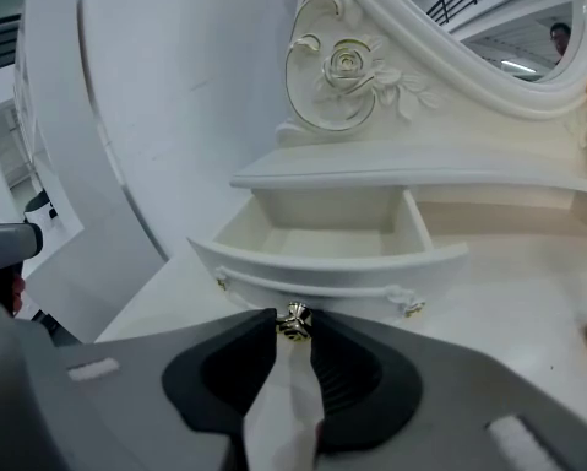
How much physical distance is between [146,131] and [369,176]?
2.186 ft

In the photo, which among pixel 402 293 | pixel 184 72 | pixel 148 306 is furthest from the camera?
pixel 184 72

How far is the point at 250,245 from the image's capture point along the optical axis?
0.18 m

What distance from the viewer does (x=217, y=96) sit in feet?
1.02

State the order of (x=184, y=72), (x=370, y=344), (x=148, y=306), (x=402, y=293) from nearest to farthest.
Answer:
(x=370, y=344)
(x=402, y=293)
(x=148, y=306)
(x=184, y=72)

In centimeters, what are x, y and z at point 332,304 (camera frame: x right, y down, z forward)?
(2.4, 4.2, 10.9)

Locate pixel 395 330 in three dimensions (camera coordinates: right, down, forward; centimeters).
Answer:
(4.7, 4.5, 7.6)

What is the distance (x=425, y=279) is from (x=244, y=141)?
0.38 m

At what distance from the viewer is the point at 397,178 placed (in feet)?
0.40

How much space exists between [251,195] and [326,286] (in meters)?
0.12

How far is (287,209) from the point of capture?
0.609 ft

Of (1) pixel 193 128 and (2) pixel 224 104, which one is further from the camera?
(1) pixel 193 128

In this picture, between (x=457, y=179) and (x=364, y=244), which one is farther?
(x=364, y=244)

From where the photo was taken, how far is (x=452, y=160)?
125 millimetres

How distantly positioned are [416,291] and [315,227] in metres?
0.12

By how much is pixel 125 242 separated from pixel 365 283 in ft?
3.40

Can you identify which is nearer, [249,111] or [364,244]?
[364,244]

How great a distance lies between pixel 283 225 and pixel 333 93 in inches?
7.02

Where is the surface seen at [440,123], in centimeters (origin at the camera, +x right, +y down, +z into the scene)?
(18.8, -13.9, 17.3)

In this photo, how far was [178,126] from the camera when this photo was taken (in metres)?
0.39

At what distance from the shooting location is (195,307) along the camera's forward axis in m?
0.17

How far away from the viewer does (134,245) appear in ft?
2.46

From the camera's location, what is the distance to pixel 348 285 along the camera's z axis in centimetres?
10.2
